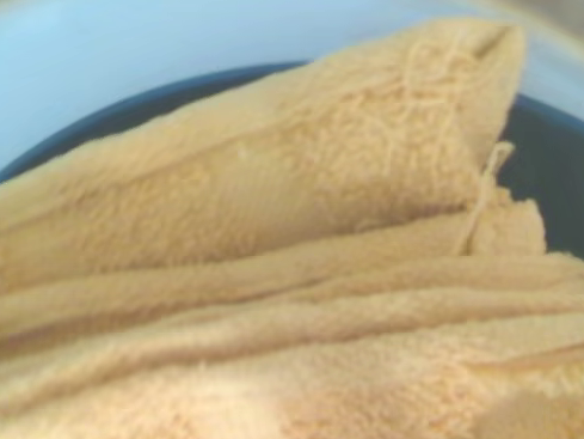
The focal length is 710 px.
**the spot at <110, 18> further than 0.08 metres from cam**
yes

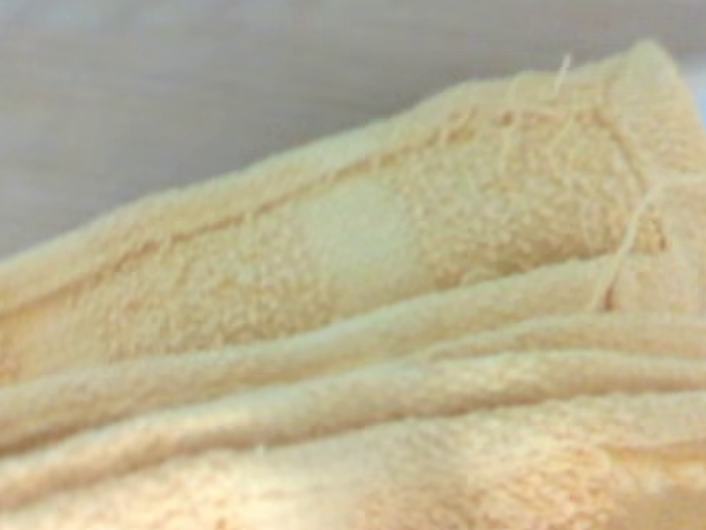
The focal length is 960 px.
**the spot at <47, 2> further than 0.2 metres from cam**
no

